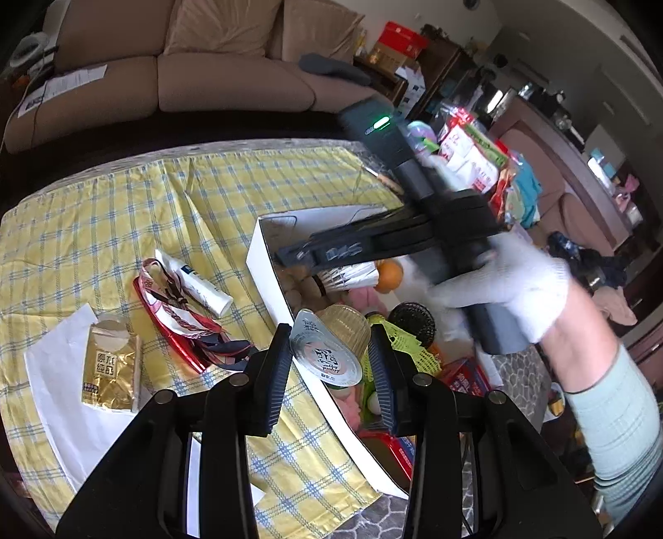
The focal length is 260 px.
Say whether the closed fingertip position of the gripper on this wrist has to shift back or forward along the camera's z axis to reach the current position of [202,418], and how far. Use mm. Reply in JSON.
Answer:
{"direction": "back", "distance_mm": 67}

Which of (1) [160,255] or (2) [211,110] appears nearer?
(1) [160,255]

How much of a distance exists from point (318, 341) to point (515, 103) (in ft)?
7.67

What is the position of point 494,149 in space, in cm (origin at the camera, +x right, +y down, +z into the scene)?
(46.4, -33.1, 55.6)

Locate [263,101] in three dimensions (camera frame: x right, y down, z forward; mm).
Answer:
(-243, -608, 775)

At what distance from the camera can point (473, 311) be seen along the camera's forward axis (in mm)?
164

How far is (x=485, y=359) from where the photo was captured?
258 mm

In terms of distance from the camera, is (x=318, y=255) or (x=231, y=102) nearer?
(x=318, y=255)

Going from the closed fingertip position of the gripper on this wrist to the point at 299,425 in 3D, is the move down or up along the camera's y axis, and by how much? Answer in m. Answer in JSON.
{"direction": "down", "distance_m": 0.112}

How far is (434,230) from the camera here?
135 mm

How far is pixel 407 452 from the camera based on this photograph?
15.8cm

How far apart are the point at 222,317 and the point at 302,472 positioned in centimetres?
16.9

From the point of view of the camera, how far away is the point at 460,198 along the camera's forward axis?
12.4 cm

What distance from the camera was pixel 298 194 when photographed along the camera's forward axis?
0.40 m

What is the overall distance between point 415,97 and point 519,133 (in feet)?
2.96

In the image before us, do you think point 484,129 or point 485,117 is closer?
point 484,129

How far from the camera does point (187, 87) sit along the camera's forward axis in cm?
57.7

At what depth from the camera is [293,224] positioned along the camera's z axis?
0.898 ft

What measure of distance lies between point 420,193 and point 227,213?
0.860ft

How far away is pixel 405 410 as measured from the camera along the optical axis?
0.07 m

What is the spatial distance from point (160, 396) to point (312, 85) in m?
1.19

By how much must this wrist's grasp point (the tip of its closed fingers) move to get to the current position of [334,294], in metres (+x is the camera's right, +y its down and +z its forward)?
(0.006, -0.005, 0.155)

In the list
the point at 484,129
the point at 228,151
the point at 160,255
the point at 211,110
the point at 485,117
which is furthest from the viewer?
the point at 485,117

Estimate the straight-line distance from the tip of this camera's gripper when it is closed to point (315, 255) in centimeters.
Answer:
5.2

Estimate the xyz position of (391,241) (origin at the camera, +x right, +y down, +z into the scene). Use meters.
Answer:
(0.034, -0.014, 0.139)

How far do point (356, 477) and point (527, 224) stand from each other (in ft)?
5.42

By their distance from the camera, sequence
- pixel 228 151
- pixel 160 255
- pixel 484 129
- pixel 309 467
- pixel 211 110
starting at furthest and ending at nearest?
pixel 211 110 > pixel 484 129 > pixel 228 151 > pixel 160 255 > pixel 309 467
